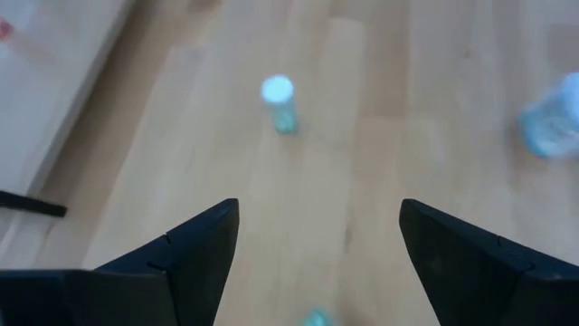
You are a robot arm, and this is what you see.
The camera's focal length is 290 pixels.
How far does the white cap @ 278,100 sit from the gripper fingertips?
15.7 centimeters.
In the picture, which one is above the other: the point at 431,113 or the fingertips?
The point at 431,113.
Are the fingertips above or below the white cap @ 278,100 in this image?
Below.
